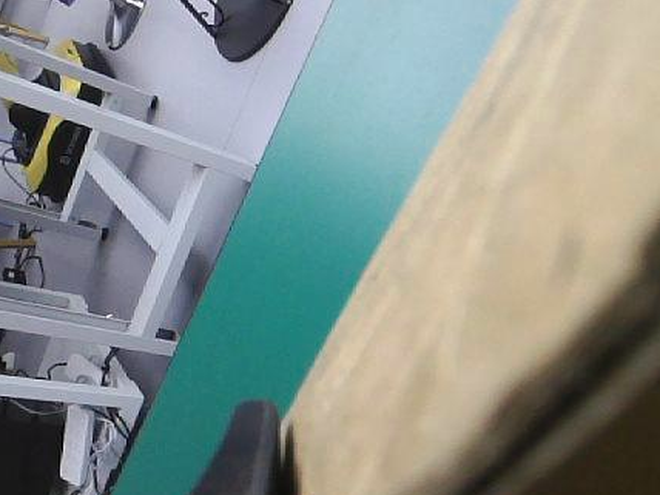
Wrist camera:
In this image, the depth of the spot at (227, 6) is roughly 2.22 m.
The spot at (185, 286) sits 2.05 m from the camera.
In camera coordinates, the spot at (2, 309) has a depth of 1.87 m.
